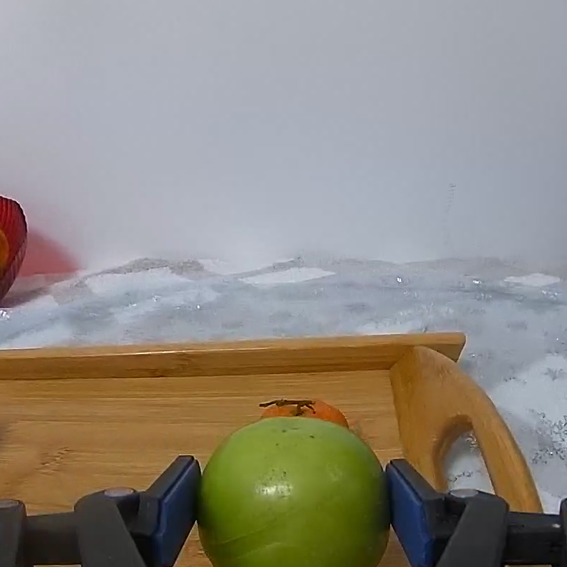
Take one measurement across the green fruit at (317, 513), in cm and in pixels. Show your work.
True span ≈ 4.7 cm
Edge pixels: (198, 513), (388, 513)
Apparent span = 388 - 198 = 190 px
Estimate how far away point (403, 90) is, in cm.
52.6
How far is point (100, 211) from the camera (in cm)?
60.9
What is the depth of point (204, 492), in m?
0.127
